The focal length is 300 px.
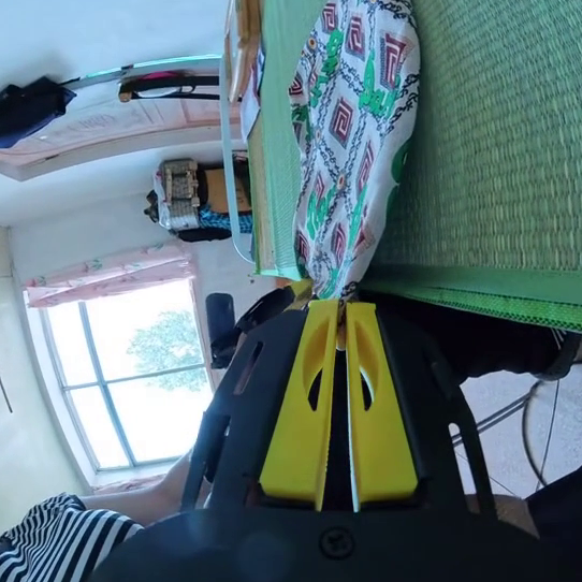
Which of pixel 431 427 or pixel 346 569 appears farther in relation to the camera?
pixel 431 427

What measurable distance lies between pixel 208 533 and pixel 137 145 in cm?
300.4

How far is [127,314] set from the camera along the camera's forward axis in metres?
3.489

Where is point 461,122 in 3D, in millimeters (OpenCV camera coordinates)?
(125, -132, 188)

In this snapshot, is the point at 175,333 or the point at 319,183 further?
the point at 175,333

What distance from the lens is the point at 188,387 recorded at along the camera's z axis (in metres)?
3.737

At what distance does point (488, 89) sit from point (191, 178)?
9.905 feet

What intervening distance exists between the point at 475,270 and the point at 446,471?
0.606 feet

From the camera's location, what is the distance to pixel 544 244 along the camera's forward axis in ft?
0.446

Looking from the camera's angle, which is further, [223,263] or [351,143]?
[223,263]

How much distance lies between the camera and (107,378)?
351.8 centimetres

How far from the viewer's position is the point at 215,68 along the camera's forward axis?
4.584 feet

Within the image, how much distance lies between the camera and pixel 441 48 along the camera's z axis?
18.6 cm

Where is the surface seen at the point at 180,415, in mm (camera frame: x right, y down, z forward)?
(-1526, 1623, 3748)

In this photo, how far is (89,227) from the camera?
10.507 ft

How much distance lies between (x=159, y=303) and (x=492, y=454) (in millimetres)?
3612

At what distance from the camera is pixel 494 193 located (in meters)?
0.170

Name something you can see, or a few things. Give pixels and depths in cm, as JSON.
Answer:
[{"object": "shirt", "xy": [351, 110], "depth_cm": 36.3}]
